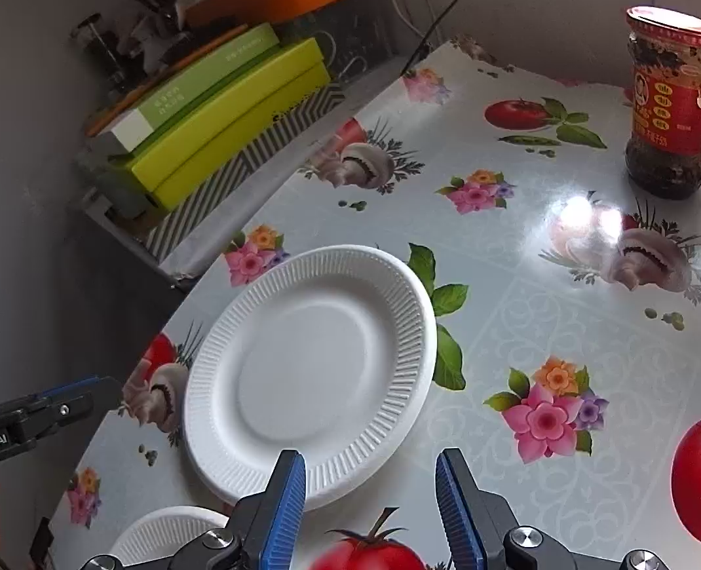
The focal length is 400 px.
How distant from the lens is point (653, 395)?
15.5 cm

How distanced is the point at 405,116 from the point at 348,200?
12.0 cm

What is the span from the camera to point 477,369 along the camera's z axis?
203 mm

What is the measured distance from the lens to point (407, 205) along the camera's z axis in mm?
311

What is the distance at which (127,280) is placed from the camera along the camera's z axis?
39.48 inches

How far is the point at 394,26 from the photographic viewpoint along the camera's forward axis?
532 mm

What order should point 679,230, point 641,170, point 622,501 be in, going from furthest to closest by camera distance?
point 641,170 > point 679,230 > point 622,501

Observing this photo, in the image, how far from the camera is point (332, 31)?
0.49 metres

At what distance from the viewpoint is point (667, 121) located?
0.618 ft

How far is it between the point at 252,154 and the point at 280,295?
24.7cm

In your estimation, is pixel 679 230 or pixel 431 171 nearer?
pixel 679 230

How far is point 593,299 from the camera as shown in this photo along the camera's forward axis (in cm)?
20.3

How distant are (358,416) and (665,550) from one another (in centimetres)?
17.1

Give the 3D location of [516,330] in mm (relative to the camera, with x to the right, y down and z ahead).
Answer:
(92, 23, 209)

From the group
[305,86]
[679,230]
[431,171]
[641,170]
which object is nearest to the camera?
[679,230]

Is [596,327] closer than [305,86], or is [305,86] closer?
[596,327]

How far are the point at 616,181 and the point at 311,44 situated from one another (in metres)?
0.39

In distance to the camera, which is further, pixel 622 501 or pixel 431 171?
pixel 431 171

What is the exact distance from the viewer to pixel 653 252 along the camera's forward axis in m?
0.20

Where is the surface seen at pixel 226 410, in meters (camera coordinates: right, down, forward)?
(-0.082, 0.079, 0.244)

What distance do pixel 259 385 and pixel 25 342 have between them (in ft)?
3.16

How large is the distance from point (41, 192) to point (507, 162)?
39.09 inches

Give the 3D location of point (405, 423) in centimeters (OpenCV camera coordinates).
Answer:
(2.6, 6.3, 17.7)
